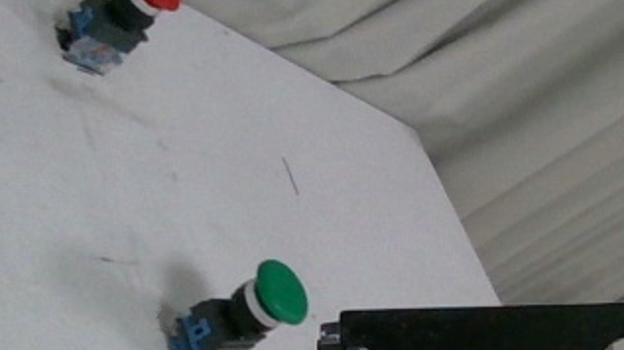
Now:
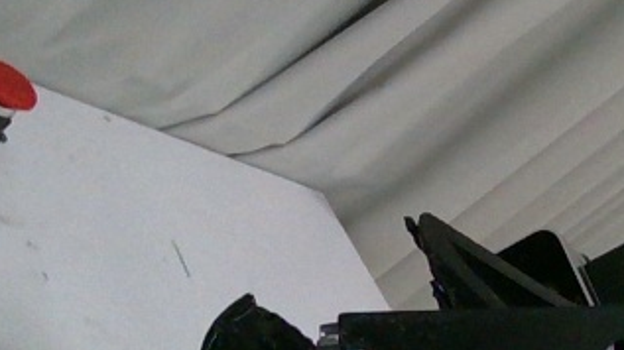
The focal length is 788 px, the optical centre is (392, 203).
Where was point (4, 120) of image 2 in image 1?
[149, 20]
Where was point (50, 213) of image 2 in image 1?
[178, 117]
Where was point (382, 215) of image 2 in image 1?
[474, 155]
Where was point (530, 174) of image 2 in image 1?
[623, 129]
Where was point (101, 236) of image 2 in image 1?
[222, 145]
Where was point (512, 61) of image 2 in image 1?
out of view
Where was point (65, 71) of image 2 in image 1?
out of view
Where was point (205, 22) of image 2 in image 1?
out of view
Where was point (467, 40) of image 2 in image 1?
out of view
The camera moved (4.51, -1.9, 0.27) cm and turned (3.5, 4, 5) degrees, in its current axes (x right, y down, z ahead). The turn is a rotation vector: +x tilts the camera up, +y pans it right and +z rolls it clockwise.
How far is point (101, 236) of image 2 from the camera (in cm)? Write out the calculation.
In image 1: (222, 145)
Lens distortion: small
With the camera's turn undone = (222, 145) rotated by (-3.5, -4, -5) degrees = (162, 210)
Shift in x = 162 - 101 = 61 px
Pixels from centre = 162 - 392 = -230 px
Depth = (focal length × move right - pixels from centre × move ahead) / shift = (788 × 4.51 - (-230) × 0.27) / 61 = (3553.88 - (-62.1)) / 61 = 3615.98 / 61 = 59.3 cm
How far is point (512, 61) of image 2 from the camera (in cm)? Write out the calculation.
In image 1: out of view, so can't triangulate
Estimated depth ≈ 97.1 cm
